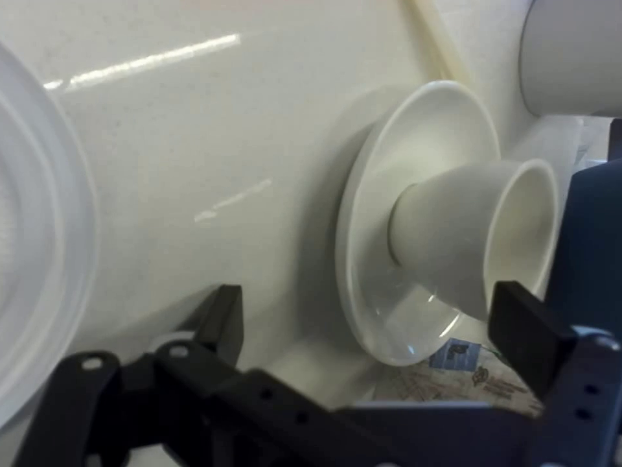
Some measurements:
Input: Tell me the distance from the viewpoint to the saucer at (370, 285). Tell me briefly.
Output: 20.4 cm from the camera.
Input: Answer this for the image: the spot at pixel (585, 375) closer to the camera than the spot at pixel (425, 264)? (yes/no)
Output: yes
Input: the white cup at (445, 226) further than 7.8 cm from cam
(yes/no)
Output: yes
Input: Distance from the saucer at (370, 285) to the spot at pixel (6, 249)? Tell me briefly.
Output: Estimated: 13.9 cm.
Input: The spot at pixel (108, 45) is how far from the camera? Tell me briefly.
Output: 11.3 cm from the camera.
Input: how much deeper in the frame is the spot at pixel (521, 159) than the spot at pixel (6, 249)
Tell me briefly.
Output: 20.5 cm, approximately.
